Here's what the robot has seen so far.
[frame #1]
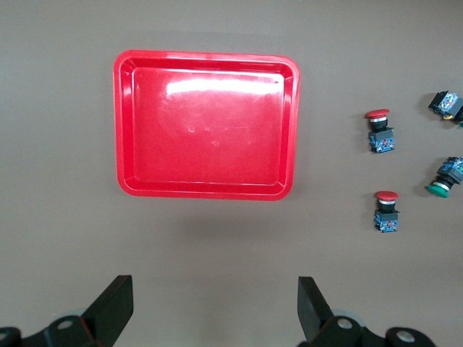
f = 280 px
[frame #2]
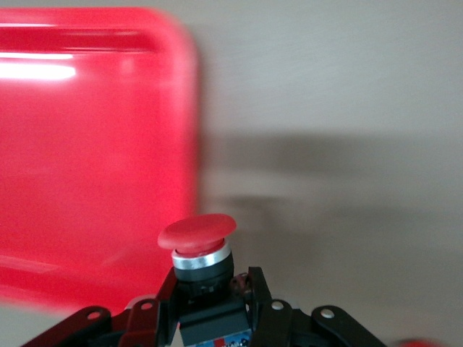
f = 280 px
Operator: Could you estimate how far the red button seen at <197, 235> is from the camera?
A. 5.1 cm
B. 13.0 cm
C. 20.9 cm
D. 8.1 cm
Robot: B.
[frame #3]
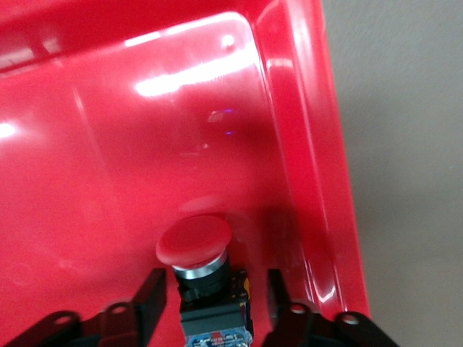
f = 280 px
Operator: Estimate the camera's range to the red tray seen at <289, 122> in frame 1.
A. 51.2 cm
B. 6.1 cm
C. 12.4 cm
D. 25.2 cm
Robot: A.
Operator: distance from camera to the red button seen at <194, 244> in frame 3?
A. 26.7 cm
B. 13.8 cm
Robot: B.
